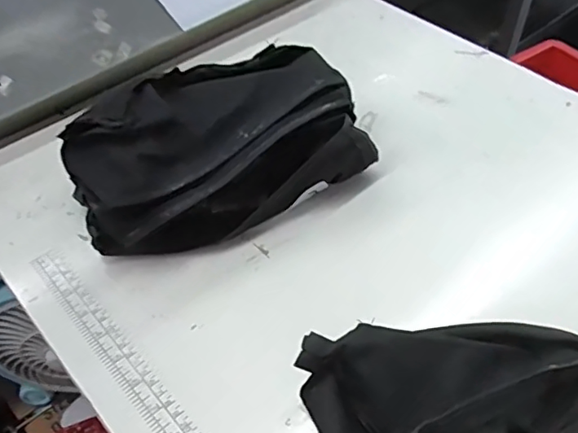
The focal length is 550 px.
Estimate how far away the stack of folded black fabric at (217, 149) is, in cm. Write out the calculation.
Edges: (74, 199), (352, 98)
Physical size ≈ 24.5 cm
Size in pixels = √((352 − 74)² + (199 − 98)²) = 296 px
Distance from the camera = focal length × physical size / size in pixels = 550 × 24.5 / 296 = 45.5 cm
